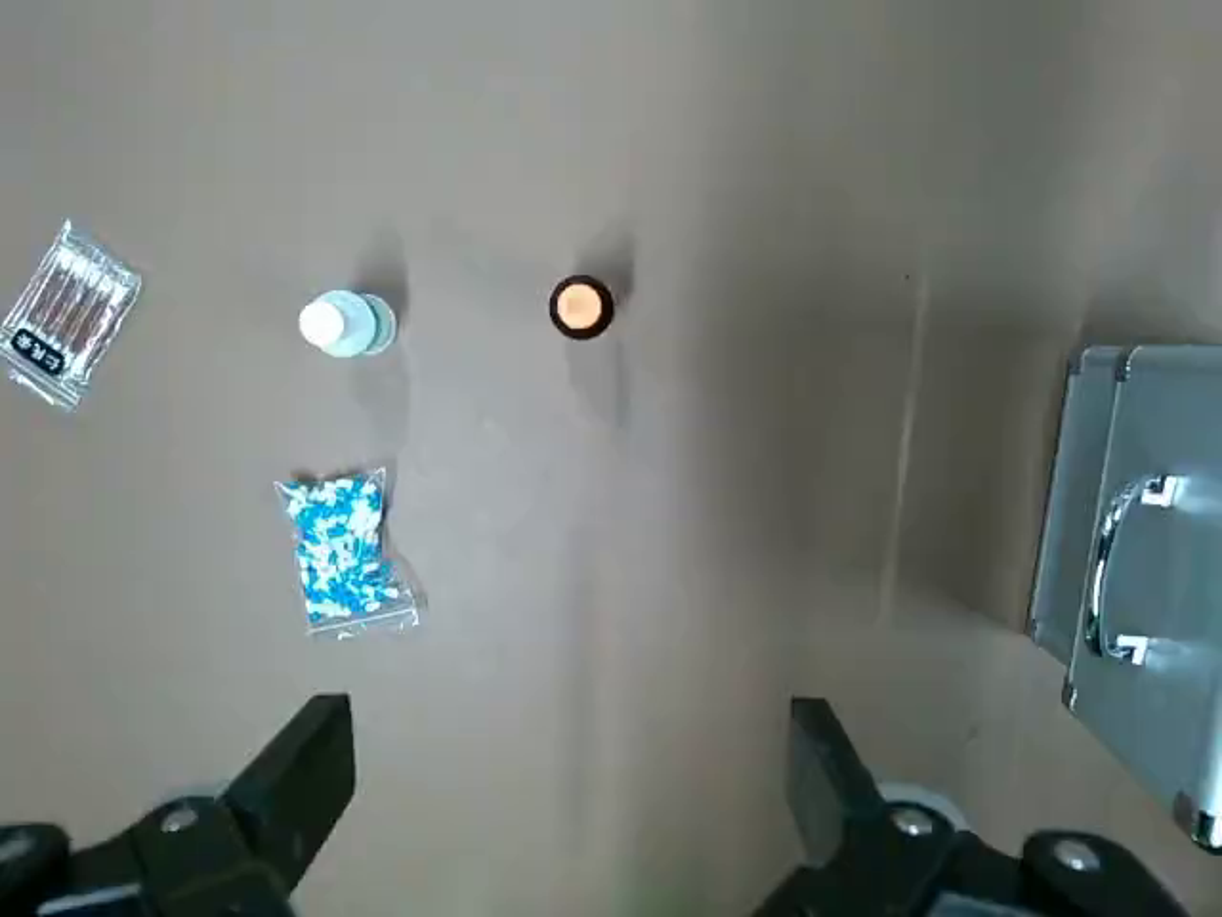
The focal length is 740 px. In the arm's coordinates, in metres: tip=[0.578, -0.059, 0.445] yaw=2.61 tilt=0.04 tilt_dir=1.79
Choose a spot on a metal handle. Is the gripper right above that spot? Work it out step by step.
Metal handle: pixel (1152, 488)
Where the gripper would land: (596, 444)
Offset right in the picture ≈ 0.309 m
Offset up in the picture ≈ -0.002 m
Picture right, in the arm's axes = (cos(yaw), sin(yaw)) = (cos(2.61), sin(2.61)) = (-0.862, 0.507)
Picture up, in the arm's axes = (-sin(yaw), cos(yaw)) = (-0.507, -0.862)
Move = offset right × picture right + offset up × picture up = 0.309 × (-0.862, 0.507) + (-0.002) × (-0.507, -0.862) = (-0.265, 0.158) m
Target = tip + move = (0.578, -0.059) + (-0.265, 0.158) = (0.313, 0.099) m
Length of the move = √((-0.265)² + 0.158²) = 0.309 m
Lined up (within 0.02 m)? 0.309 ≥ 0.02, so no
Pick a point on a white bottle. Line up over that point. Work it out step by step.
White bottle: pixel (346, 323)
Where the gripper would land: (596, 444)
Offset right in the picture ≈ -0.164 m
Offset up in the picture ≈ 0.094 m
Picture right, in the arm's axes = (cos(yaw), sin(yaw)) = (cos(2.61), sin(2.61)) = (-0.862, 0.507)
Picture up, in the arm's axes = (-sin(yaw), cos(yaw)) = (-0.507, -0.862)
Move = offset right × picture right + offset up × picture up = -0.164 × (-0.862, 0.507) + 0.094 × (-0.507, -0.862) = (0.094, -0.164) m
Target = tip + move = (0.578, -0.059) + (0.094, -0.164) = (0.672, -0.223) m
Length of the move = √(0.094² + (-0.164)²) = 0.189 m
Already lined up (within 0.02 m)? 0.189 ≥ 0.02, so no
